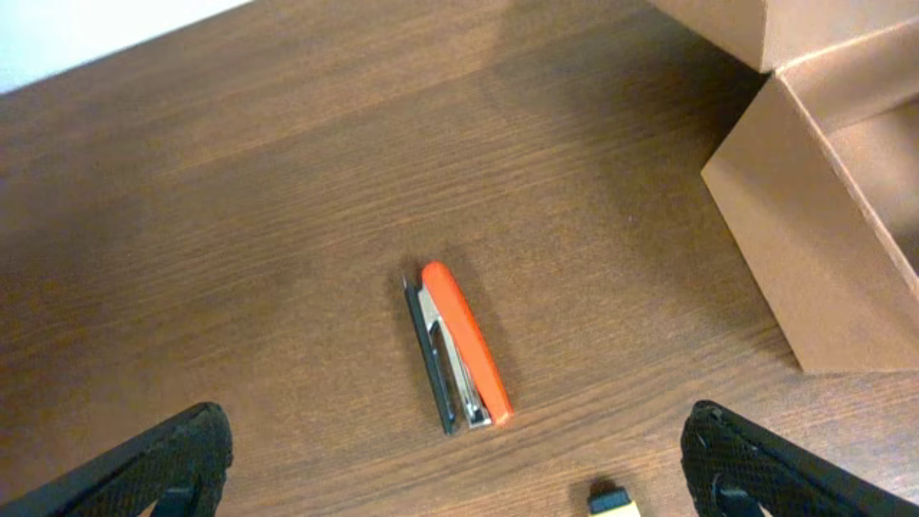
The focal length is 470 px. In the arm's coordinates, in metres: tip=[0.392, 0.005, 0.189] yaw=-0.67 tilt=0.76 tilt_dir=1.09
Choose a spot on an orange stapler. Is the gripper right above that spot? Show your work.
Orange stapler: at (441, 315)
Where the gripper would land: (514, 407)
Gap right in the picture: about -0.041 m
Gap up in the picture: about 0.053 m
Picture right, in the arm's axes = (cos(yaw), sin(yaw)) = (cos(-0.67), sin(-0.67)) = (0.784, -0.621)
Picture up, in the arm's axes = (-sin(yaw), cos(yaw)) = (0.621, 0.784)
Move = gap right * picture right + gap up * picture up = -0.041 * (0.784, -0.621) + 0.053 * (0.621, 0.784) = (0.001, 0.067) m
Target = tip + move = (0.392, 0.005) + (0.001, 0.067) = (0.393, 0.072) m
Distance to move = sqrt(0.001^2 + 0.067^2) = 0.067 m
Lined up (within 0.02 m)? 0.067 >= 0.02, so no
